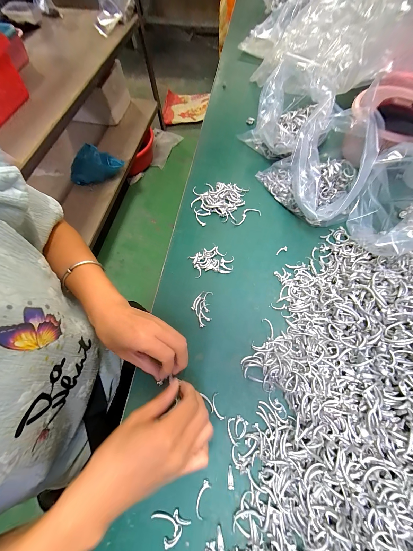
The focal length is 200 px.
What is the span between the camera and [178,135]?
1.439 meters

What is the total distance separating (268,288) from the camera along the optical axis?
0.313 meters

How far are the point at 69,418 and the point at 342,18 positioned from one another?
0.891 metres

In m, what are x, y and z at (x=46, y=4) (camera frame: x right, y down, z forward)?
(-0.764, -1.297, 0.952)

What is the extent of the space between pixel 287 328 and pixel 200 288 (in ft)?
0.461

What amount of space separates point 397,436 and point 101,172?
4.289ft

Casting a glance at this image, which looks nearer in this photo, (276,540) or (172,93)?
(276,540)

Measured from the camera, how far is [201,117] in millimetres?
1418

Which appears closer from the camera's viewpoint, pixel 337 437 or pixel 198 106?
pixel 337 437

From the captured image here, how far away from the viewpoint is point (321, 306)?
0.283 metres

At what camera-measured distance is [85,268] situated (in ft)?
0.967

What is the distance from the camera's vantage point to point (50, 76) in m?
0.803

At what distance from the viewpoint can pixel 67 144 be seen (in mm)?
1285

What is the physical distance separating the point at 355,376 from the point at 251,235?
0.241 m

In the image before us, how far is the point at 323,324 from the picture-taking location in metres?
0.275

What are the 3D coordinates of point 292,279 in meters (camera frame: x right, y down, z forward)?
(0.136, 0.007, 0.312)

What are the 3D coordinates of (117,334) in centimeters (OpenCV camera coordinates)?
(-10.3, 6.8, 23.1)

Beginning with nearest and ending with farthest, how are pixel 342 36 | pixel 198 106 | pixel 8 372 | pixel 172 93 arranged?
pixel 8 372, pixel 342 36, pixel 198 106, pixel 172 93

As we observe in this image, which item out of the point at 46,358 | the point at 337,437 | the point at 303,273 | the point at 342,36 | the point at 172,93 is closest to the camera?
the point at 46,358

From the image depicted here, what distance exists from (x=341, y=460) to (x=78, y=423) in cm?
32.6

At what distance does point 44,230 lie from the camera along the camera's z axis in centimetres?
27.9

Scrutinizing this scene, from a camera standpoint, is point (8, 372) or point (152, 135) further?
point (152, 135)

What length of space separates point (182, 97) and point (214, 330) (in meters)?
1.966
